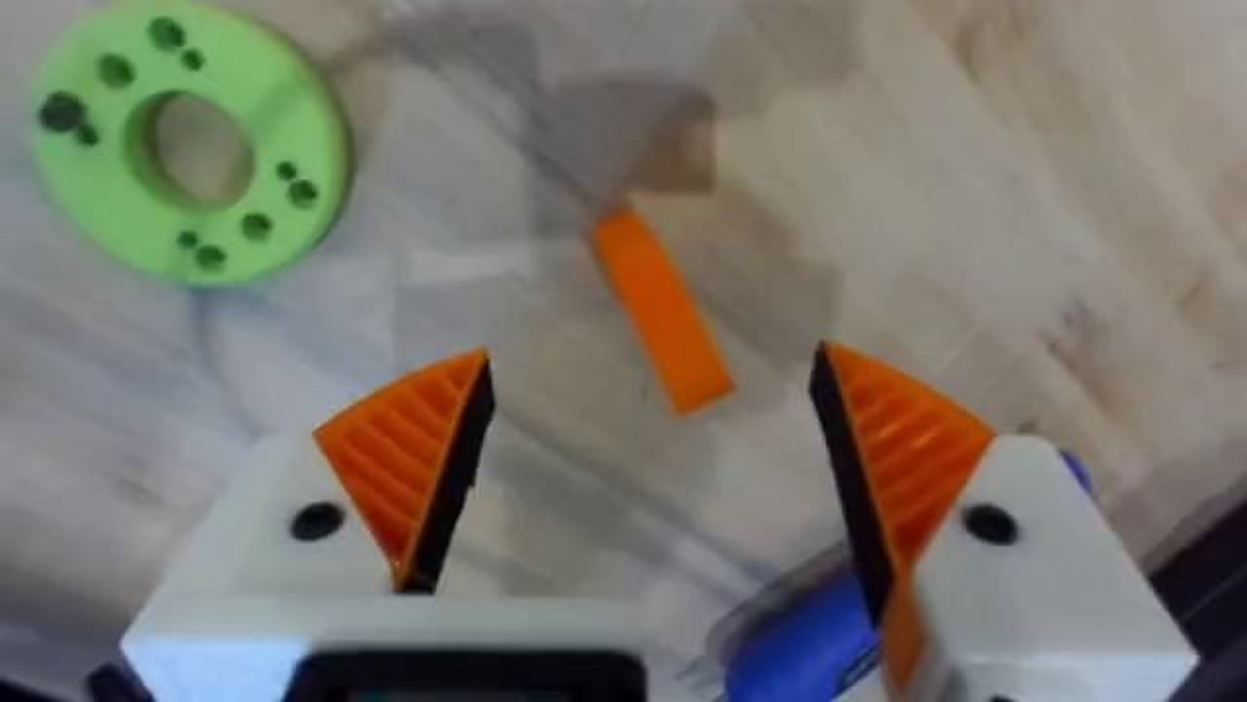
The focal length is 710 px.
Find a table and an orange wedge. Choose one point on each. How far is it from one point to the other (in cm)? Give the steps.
Table: pixel (975, 178), depth ≈ 30.2 cm
Orange wedge: pixel (663, 314), depth ≈ 22.0 cm
Difference across the image ≈ 14.9 cm
Depth difference = 30.2 - 22.0 = 8.2 cm
Distance = sqrt(difference across the image^2 + depth difference^2) = sqrt(14.9^2 + 8.2^2) = 17.0 cm
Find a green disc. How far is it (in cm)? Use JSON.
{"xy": [191, 141], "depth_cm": 23.6}
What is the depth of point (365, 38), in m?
0.239
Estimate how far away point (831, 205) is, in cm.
29.5
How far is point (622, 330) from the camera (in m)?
0.298
